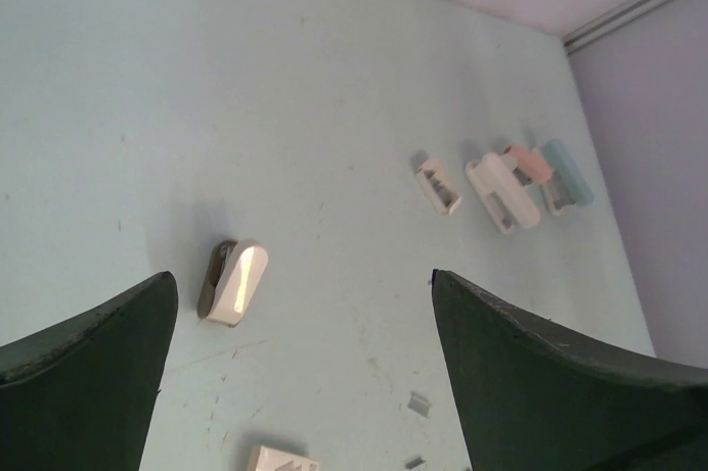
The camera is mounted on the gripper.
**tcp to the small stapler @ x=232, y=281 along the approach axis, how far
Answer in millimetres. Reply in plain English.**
Looking down the gripper's axis, the fingertips are behind the small stapler @ x=232, y=281 by 82 millimeters.

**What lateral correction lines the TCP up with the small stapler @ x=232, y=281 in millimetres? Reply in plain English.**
I need to move sideways to line up with the small stapler @ x=232, y=281, and the move is 50 millimeters left.

